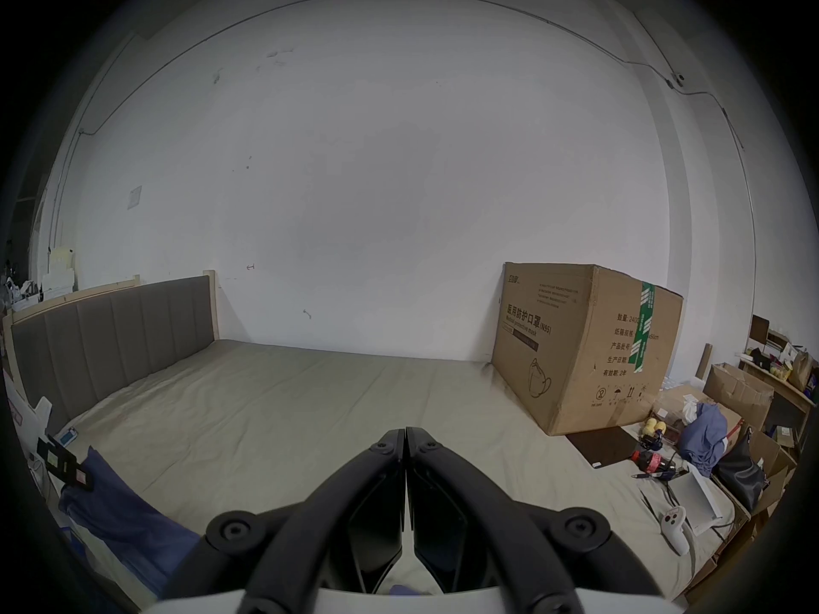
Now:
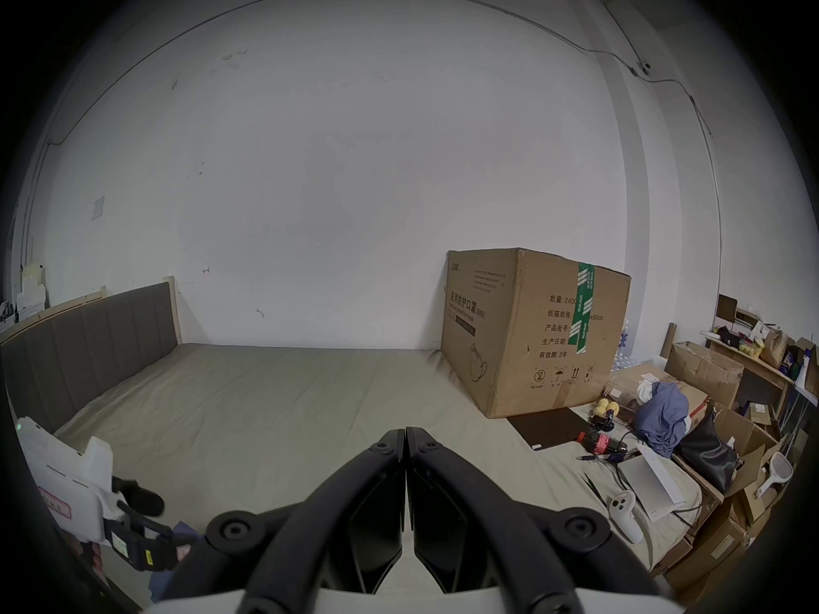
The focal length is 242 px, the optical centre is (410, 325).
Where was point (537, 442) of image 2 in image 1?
[597, 460]
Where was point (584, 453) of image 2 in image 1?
[638, 471]
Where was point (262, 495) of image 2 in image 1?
hidden
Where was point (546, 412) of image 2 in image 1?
[600, 430]
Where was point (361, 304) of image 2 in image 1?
[415, 312]
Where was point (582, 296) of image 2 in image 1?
[643, 316]
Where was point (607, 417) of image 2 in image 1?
[656, 436]
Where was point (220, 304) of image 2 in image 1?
[264, 302]
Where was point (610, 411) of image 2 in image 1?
[658, 430]
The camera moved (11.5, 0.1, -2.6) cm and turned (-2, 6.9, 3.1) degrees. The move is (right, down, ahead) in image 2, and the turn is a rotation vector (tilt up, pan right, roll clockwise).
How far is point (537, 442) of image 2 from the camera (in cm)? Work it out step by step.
Match in image 1: (597, 460)
Lens distortion: too large to triangulate
Depth ≈ 55.7 cm
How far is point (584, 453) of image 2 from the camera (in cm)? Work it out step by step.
Match in image 1: (638, 471)
Lens distortion: too large to triangulate
Depth ≈ 48.6 cm
